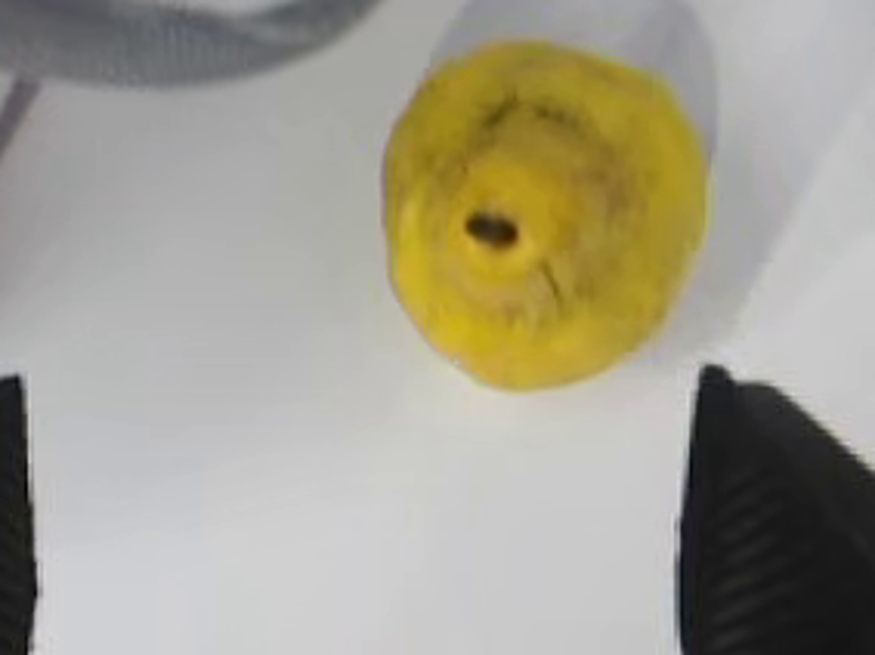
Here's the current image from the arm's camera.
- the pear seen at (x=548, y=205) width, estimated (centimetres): 6.7
